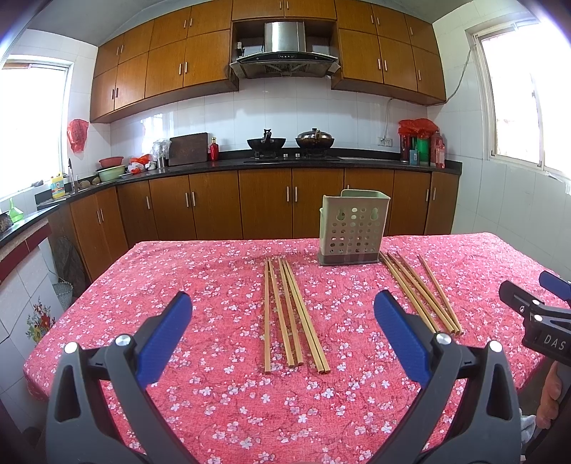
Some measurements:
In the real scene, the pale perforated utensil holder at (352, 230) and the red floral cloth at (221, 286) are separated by 0.267m, point to point.
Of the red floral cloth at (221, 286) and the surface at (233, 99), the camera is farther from the surface at (233, 99).
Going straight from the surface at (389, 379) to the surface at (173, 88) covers 2.147m.
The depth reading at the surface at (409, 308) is 0.297m.
